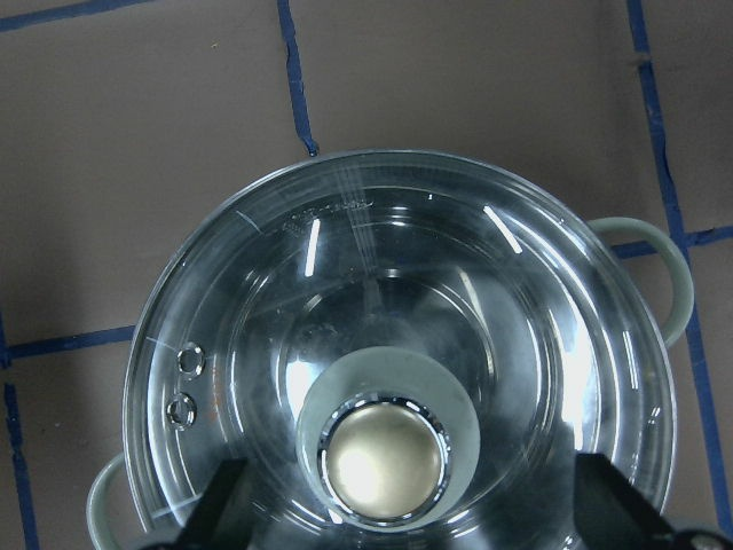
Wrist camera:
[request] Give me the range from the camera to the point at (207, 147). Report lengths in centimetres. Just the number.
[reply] 37.8
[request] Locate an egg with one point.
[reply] No egg in view
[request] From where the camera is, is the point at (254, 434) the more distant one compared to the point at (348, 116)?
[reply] No
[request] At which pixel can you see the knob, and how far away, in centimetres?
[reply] (383, 460), 17.2 centimetres
